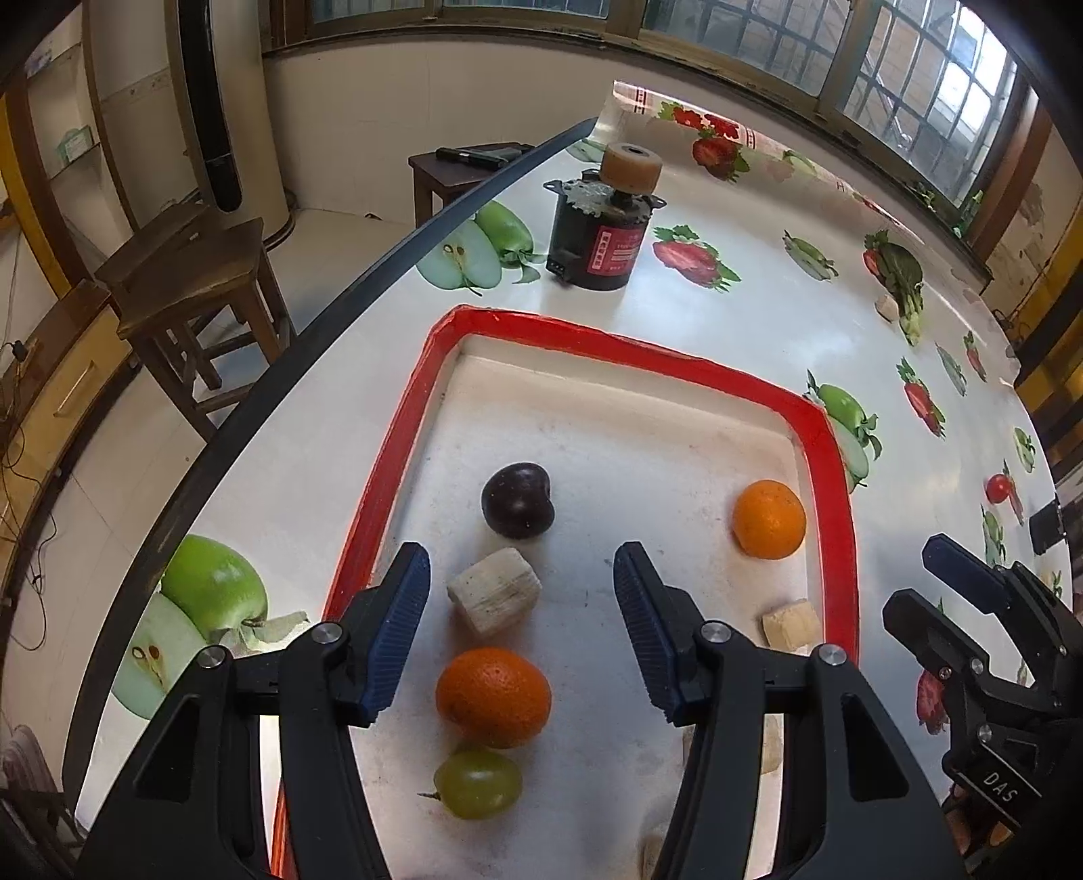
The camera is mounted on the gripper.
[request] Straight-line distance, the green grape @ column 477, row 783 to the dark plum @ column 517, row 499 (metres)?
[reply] 0.098
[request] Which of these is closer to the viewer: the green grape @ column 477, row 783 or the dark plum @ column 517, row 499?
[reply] green grape
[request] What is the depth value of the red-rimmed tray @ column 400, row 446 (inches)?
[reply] 6.0
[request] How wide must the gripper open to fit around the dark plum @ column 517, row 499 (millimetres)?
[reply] 25
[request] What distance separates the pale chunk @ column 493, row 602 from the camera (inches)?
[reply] 5.0
